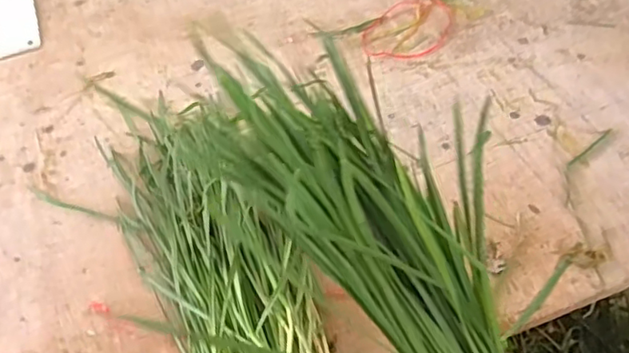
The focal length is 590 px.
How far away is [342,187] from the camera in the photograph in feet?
1.206

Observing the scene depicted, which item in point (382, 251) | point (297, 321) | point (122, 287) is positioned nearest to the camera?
point (382, 251)

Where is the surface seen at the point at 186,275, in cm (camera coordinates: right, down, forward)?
(-12.3, 9.6, 56.3)

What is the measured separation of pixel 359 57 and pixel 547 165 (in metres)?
0.300

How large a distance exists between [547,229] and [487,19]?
0.371m

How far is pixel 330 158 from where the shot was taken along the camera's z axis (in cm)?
37.4

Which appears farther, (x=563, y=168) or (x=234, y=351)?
(x=563, y=168)

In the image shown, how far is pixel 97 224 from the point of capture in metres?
0.644

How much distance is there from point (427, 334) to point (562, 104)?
0.452 meters

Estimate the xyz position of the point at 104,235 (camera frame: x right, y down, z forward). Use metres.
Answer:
(-0.226, 0.065, 0.632)

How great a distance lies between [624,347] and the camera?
796 mm

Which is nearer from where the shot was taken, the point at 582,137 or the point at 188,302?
the point at 188,302

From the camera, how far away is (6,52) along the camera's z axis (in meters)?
0.891

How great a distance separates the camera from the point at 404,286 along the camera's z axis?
14.07 inches

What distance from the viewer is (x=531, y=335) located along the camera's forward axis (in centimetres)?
73.5

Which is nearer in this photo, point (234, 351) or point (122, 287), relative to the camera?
point (234, 351)

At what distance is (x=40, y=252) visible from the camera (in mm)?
623

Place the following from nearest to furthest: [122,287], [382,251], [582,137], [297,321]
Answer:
[382,251], [297,321], [122,287], [582,137]

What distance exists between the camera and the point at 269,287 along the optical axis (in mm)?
522

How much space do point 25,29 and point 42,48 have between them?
64mm

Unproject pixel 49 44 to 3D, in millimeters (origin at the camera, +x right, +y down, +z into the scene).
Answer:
(-395, -196, 900)

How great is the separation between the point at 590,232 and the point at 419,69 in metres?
0.317

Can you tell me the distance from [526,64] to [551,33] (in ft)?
0.234
